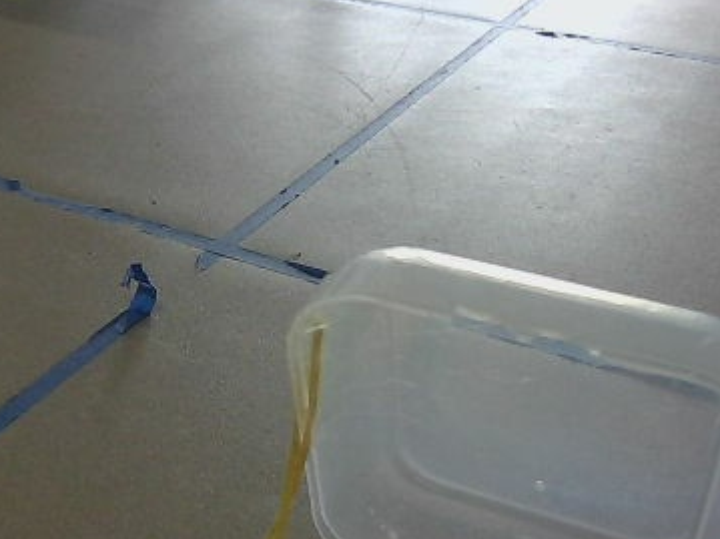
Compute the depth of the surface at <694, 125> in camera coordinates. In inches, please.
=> 23.5
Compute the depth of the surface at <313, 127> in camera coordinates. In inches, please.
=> 23.3
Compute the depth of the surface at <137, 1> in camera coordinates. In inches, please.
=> 32.4
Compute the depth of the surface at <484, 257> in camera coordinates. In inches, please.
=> 18.0
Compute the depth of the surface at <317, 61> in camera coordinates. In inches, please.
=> 27.4
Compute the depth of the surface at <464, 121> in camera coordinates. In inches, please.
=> 23.7
